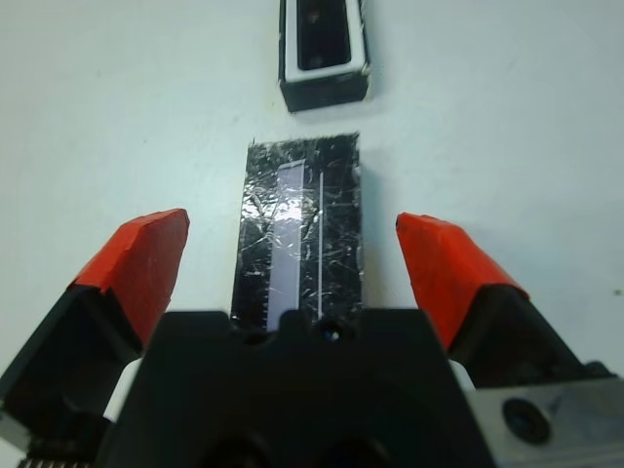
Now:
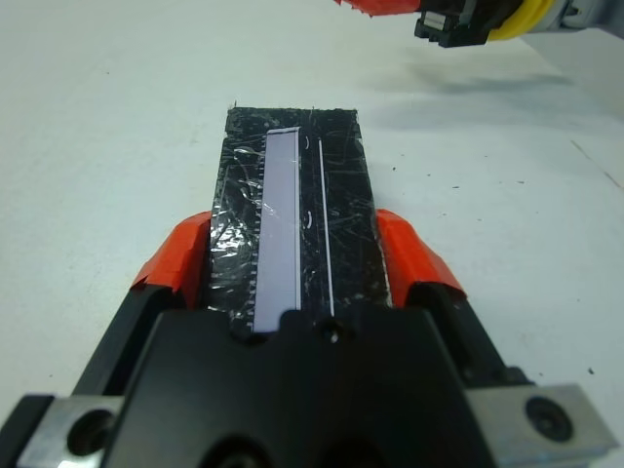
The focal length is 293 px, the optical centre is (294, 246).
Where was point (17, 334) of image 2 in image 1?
[185, 94]
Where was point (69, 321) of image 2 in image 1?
[207, 86]
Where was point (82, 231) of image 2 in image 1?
[202, 46]
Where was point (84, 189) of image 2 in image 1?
[196, 23]
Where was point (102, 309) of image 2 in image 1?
[221, 79]
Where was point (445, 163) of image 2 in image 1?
out of view
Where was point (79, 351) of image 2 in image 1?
[215, 96]
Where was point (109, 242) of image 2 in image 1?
[217, 48]
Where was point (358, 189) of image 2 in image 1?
moved
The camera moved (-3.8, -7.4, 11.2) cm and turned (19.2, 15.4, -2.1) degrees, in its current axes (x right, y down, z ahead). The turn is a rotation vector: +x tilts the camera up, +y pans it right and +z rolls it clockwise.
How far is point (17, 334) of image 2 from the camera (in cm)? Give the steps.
Match in image 1: (185, 94)
Lens distortion: too large to triangulate
Estimated depth ~ 10.2 cm
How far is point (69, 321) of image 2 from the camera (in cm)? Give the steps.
Match in image 1: (207, 86)
Lens distortion: small
With the camera's turn undone = (207, 86) rotated by (-19.2, -15.4, 2.1) degrees = (133, 183)
Shift in y = 183 - 321 = -138 px
Pixels from centre = 183 - 246 = -63 px
Depth = (focal length * move down - pixels from centre * move ahead) / shift = (293 * (-7.4) - (-63) * 11.2) / (-138) = (-2168.2 - (-705.6)) / (-138) = -1462.6 / (-138) = 10.6 cm
